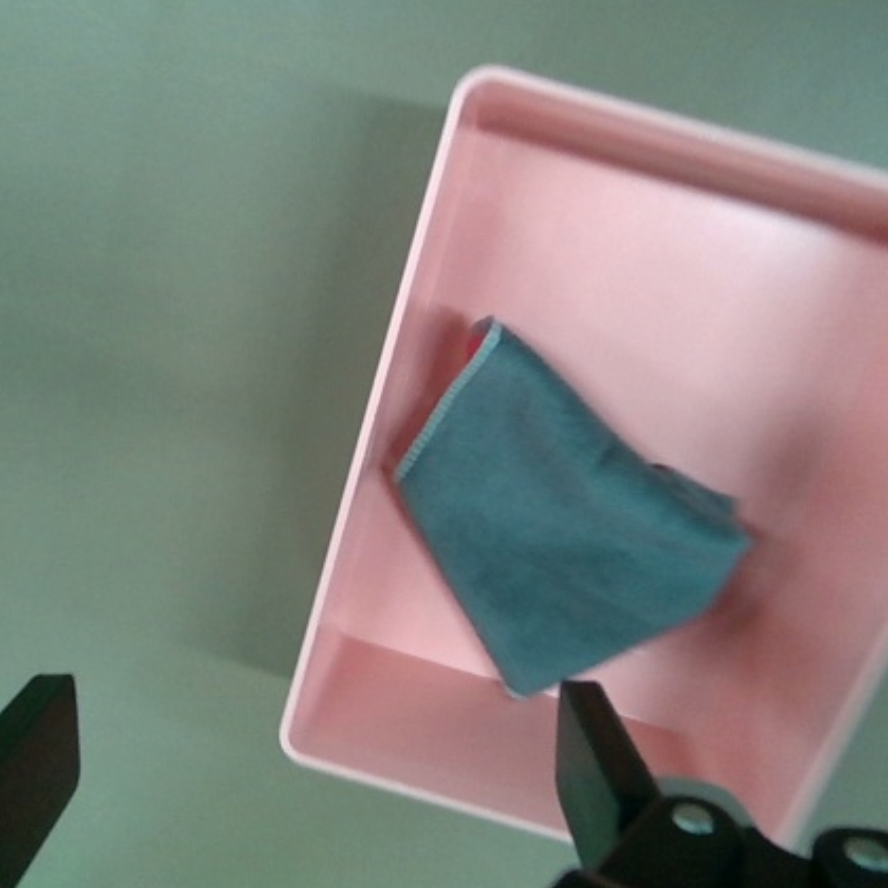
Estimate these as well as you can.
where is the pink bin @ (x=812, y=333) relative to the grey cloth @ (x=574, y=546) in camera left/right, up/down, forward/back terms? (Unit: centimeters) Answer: Right 11.5 centimetres; up 11.1 centimetres; back 2.3 centimetres
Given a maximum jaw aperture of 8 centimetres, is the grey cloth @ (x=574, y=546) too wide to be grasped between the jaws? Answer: Yes
